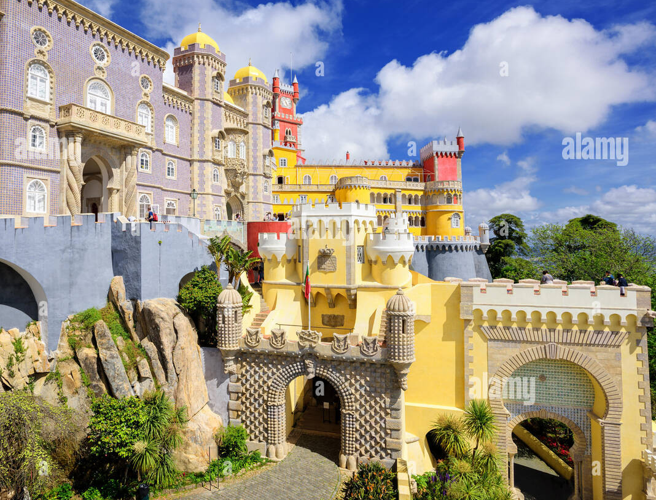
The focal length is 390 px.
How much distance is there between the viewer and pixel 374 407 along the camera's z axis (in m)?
18.8

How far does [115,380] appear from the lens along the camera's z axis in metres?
19.1

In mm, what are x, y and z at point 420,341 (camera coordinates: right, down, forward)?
(4845, 4786, 20358)

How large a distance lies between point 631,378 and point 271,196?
3682 centimetres

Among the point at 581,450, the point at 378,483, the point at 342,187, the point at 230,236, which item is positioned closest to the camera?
the point at 378,483

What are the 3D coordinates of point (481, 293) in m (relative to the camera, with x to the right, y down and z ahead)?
(7.74, 2.18, 19.66)

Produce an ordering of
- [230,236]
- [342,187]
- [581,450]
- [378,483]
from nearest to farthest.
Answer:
[378,483] → [581,450] → [230,236] → [342,187]

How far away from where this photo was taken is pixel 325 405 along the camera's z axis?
919 inches

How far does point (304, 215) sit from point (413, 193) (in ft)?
114

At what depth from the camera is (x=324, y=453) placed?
67.1 feet

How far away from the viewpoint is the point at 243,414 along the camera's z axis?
20.5 m

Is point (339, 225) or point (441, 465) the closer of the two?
point (441, 465)

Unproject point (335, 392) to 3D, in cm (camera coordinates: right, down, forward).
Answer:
(48, 975, 2631)

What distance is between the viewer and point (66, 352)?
19636mm

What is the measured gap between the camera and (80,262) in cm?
2086

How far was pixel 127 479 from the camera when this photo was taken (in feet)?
56.1

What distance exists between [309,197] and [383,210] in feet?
34.5

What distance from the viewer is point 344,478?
18.1 meters

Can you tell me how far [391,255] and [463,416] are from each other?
29.1ft

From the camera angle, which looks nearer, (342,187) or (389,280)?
(389,280)

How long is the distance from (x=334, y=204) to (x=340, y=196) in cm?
3031

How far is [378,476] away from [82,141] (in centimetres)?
2725

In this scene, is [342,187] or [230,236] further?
[342,187]
